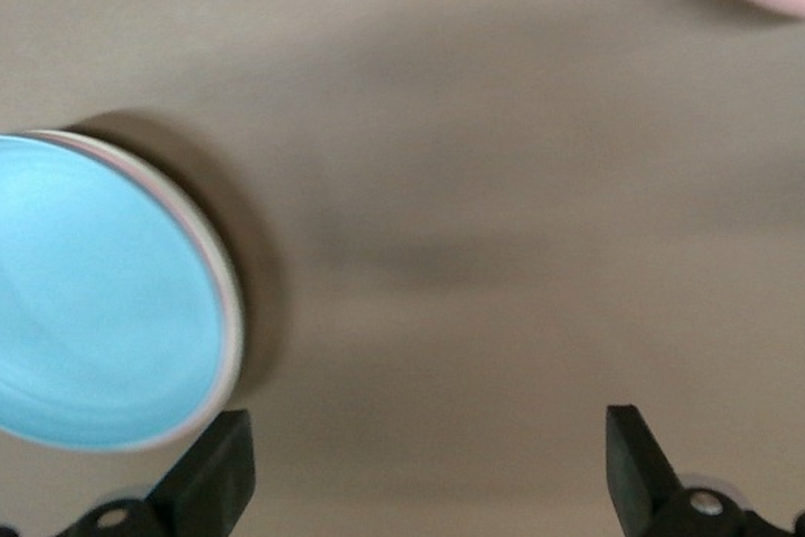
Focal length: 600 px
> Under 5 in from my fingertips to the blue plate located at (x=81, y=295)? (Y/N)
N
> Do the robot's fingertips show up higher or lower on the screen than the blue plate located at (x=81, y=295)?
lower
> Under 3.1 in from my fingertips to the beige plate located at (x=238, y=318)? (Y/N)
N
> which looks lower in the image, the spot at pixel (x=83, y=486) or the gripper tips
the spot at pixel (x=83, y=486)
